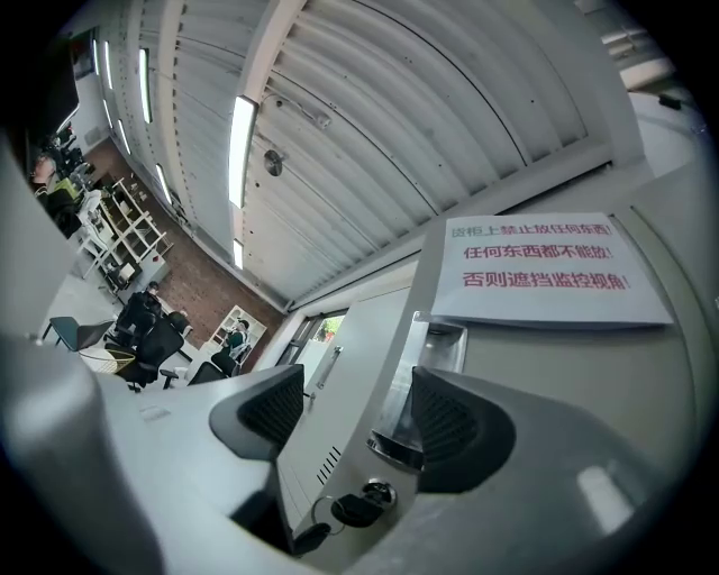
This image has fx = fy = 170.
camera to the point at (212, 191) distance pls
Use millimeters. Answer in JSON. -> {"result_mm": 2157}
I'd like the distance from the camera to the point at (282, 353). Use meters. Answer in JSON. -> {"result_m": 3.44}
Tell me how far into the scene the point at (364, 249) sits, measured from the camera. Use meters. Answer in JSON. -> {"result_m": 1.85}
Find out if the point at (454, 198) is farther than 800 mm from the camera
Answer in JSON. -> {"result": true}
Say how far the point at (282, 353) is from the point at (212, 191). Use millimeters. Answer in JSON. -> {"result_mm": 3435}
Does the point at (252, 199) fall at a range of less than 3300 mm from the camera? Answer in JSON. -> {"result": true}
